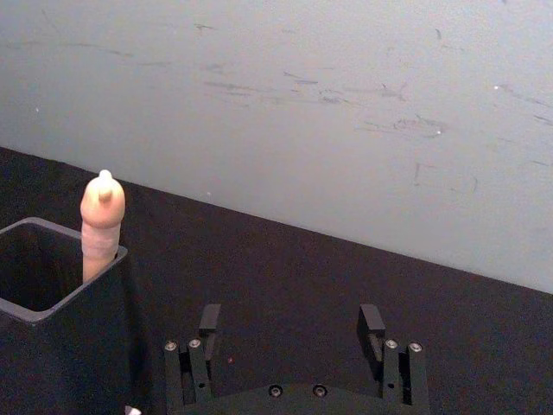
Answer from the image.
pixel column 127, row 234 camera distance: 384 mm
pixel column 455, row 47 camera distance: 320 mm
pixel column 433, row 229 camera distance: 403 mm
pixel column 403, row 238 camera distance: 419 mm
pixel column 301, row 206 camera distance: 440 mm
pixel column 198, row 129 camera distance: 438 mm
